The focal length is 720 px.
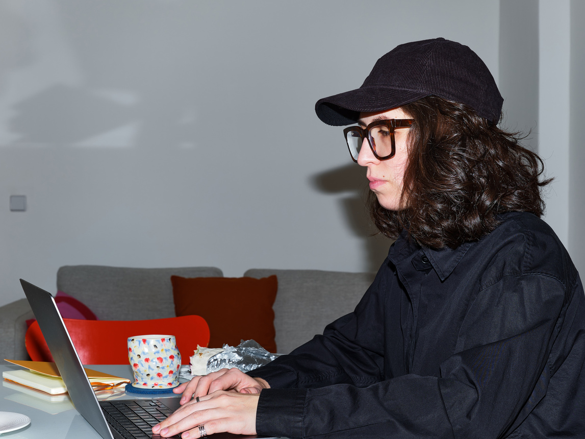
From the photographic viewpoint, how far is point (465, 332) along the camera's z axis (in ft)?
3.21

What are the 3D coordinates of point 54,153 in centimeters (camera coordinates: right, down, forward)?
(-122, -34, 372)

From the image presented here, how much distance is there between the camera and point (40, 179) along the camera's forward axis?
3.71 m

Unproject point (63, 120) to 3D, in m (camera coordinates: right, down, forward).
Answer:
(-1.18, -0.51, 3.72)

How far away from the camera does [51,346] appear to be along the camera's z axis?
1046mm

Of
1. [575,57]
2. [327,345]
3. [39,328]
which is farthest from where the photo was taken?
[575,57]

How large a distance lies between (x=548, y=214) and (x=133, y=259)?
2.06 meters

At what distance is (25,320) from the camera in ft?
9.60

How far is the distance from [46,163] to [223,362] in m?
2.68

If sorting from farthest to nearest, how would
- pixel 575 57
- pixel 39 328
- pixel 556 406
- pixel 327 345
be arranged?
pixel 575 57
pixel 39 328
pixel 327 345
pixel 556 406

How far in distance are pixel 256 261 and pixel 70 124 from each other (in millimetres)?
1187

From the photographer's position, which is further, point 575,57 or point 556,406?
point 575,57

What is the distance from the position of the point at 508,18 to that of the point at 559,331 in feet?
9.82

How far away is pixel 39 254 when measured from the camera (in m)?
3.72

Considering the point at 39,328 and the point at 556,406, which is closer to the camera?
the point at 556,406

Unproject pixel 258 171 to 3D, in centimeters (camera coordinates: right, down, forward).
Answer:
(-18, -25, 377)

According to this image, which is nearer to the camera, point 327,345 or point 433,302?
point 433,302

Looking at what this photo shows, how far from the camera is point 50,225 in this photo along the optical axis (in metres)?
3.72

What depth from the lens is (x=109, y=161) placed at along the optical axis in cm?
373

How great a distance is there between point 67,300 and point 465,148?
2.42m

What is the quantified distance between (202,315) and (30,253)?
1134 millimetres

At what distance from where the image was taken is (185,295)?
3.25 m

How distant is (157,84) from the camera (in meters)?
3.75
